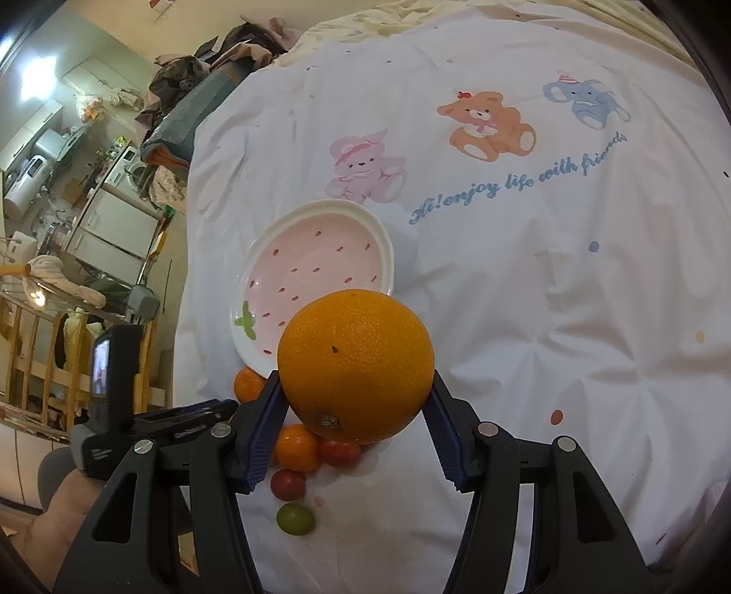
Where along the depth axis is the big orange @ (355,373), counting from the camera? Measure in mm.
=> It's about 93 millimetres away.
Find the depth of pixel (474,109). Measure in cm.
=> Roughly 27 centimetres from the viewpoint.
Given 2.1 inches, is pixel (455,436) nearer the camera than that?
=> No
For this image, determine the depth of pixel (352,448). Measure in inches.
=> Maybe 8 inches.
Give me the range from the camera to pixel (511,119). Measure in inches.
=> Its depth is about 9 inches.
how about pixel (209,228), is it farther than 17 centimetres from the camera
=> Yes
